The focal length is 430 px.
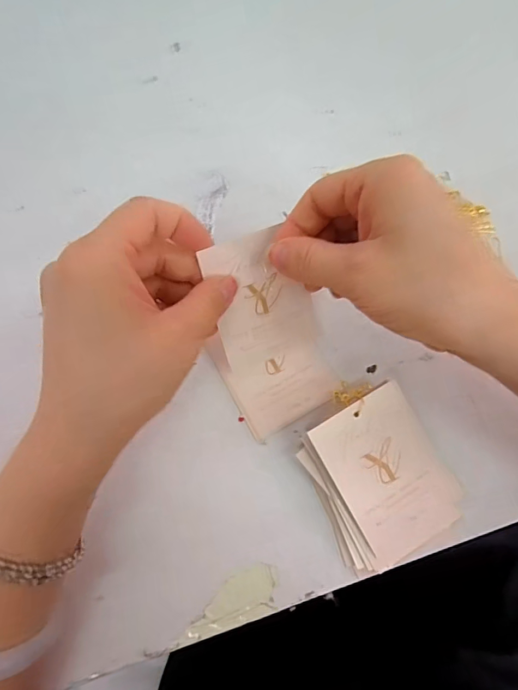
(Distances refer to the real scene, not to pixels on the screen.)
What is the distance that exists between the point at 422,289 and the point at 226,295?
0.327ft

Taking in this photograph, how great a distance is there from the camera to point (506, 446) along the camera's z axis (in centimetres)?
26.1

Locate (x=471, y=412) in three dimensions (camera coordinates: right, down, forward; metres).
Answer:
(0.133, 0.042, 0.267)

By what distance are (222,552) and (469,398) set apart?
0.584 feet

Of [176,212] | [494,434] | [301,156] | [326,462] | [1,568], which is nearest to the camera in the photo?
[1,568]

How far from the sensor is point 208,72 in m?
0.347

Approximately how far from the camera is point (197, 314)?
199mm

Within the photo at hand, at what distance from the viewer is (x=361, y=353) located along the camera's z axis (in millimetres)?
277

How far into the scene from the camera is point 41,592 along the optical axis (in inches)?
7.93

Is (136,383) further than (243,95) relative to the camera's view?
No

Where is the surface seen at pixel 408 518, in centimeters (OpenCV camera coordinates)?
(8.4, 9.8, 24.0)

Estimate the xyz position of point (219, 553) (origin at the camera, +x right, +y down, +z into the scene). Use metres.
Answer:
(-0.023, 0.121, 0.248)

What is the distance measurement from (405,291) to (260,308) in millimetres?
98

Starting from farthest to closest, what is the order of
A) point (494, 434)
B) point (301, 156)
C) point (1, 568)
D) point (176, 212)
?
point (301, 156) → point (494, 434) → point (176, 212) → point (1, 568)

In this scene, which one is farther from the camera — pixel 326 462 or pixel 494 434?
pixel 494 434

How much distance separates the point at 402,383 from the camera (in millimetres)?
273

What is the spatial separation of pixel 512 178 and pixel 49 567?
1.251 ft

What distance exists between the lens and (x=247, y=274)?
237 millimetres

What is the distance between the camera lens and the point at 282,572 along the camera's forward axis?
0.244 meters

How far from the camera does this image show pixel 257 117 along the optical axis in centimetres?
33.4

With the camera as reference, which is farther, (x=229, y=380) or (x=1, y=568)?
(x=229, y=380)

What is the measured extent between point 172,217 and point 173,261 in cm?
2.4

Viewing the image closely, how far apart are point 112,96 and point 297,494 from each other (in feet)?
1.089
